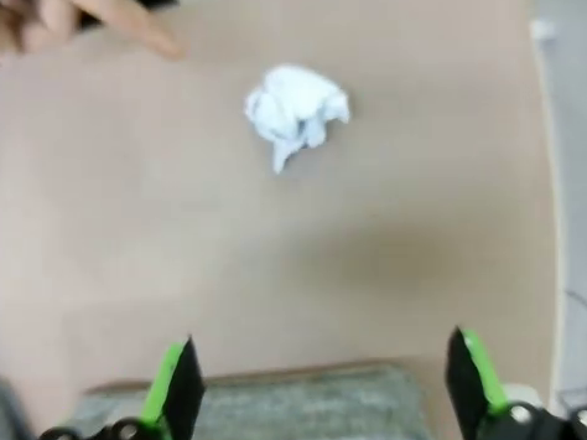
Query: Say the depth of the crumpled paper ball at (297, 112). Use m. No need to be exact.
Result: Approximately 0.27 metres.
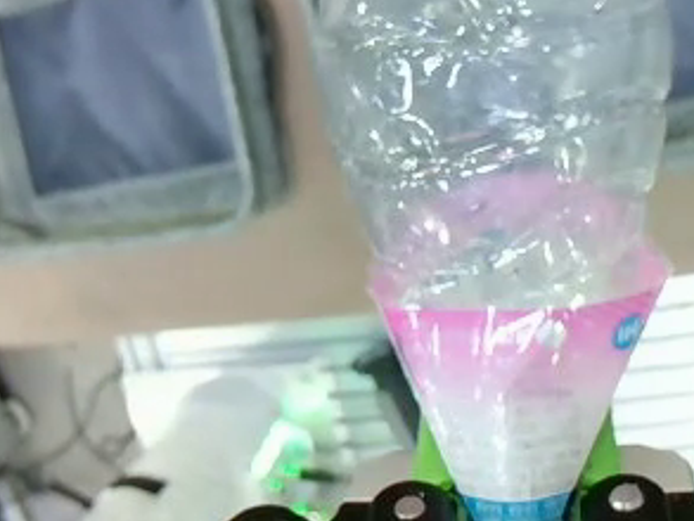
Query: Say the depth of the point at (114, 510). Use m. No need to be exact.
Result: Approximately 0.72 metres.
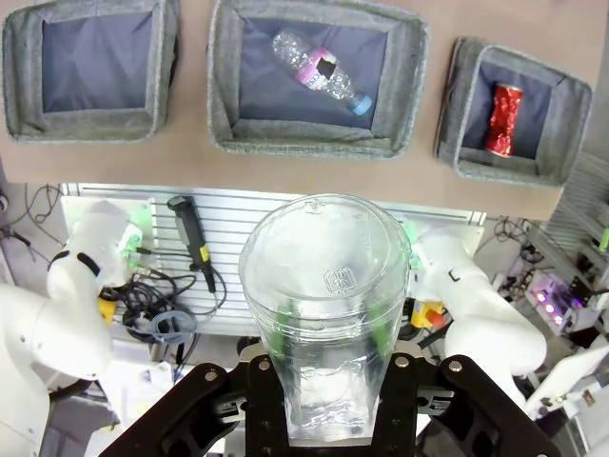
Query: Say the depth of the point at (72, 172). Use m. No need to be exact.
Result: Approximately 0.51 metres.
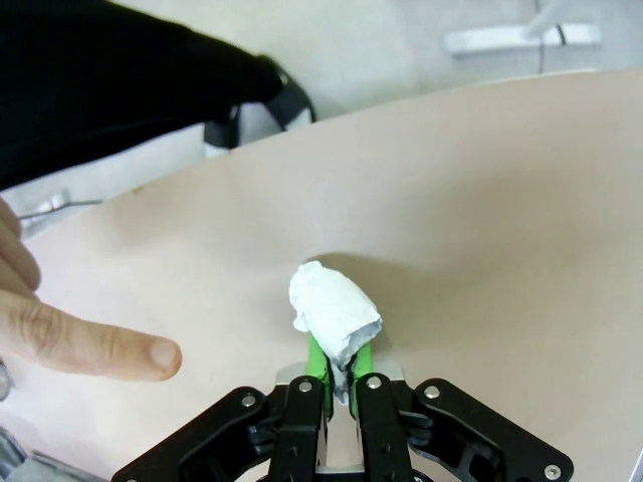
Query: Say the depth of the paper ball at (334, 310). Use m. No need to be exact.
Result: Approximately 0.13 metres.
